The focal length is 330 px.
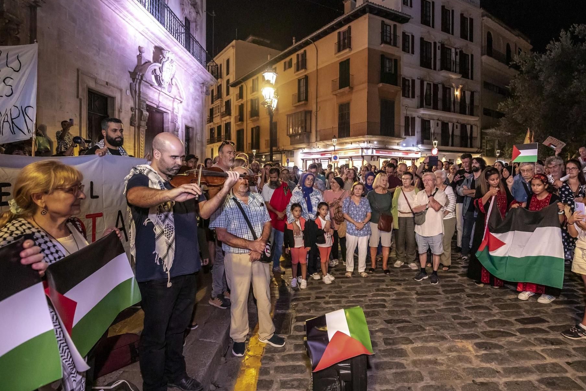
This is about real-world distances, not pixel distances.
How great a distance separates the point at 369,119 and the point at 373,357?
84.4 feet

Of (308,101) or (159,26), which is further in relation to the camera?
(308,101)

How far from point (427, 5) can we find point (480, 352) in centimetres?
3360

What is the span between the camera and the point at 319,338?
98.5 inches

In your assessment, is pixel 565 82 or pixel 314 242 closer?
pixel 314 242

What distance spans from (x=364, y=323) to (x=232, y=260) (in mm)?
1720

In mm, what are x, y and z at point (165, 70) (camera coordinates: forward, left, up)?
(12757, 4947, 4852)

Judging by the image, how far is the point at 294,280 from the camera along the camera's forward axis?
610 centimetres

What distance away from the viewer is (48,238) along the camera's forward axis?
6.80 ft

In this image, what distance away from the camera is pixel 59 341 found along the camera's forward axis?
1864 mm

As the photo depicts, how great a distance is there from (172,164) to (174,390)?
199 centimetres

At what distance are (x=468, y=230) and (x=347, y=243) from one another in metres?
3.14

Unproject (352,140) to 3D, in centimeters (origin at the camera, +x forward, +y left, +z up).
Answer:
(2857, -522, 482)

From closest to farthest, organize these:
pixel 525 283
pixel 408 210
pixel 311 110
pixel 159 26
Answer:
pixel 525 283, pixel 408 210, pixel 159 26, pixel 311 110

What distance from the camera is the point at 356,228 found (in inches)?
261

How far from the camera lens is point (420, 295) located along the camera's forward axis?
553 centimetres

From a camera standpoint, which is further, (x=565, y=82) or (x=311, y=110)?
(x=311, y=110)

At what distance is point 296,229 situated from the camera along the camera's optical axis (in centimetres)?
599

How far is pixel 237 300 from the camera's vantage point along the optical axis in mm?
3796

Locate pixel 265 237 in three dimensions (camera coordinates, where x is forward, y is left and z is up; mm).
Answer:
(3847, 323, -486)

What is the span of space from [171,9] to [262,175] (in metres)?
10.1

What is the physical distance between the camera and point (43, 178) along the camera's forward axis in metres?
2.02

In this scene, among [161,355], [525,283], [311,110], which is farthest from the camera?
[311,110]
